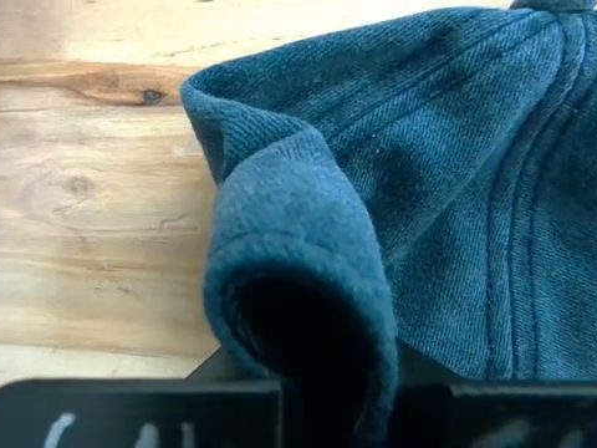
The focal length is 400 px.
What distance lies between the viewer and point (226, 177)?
0.09 meters

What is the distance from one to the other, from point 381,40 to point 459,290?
69 mm

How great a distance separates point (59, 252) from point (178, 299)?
1.44 inches

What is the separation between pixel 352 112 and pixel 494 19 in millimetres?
42

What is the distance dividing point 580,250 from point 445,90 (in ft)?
0.19

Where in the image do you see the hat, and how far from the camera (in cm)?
(462, 187), 10.7 cm

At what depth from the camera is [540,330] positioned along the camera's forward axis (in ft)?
0.38

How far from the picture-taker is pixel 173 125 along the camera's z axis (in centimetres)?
10.8

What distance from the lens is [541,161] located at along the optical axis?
0.370 ft

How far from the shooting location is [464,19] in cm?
10.3

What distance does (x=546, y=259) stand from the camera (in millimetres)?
116

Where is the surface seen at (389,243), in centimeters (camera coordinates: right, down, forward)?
(2.4, 0.5, 10.8)

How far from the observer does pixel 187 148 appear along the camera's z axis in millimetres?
109

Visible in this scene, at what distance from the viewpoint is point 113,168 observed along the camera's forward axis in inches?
4.25

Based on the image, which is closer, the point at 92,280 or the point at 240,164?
the point at 240,164

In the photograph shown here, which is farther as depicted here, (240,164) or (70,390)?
(240,164)

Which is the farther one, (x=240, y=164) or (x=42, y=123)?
(x=42, y=123)

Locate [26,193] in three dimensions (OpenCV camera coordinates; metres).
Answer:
(-0.076, -0.009, 0.106)
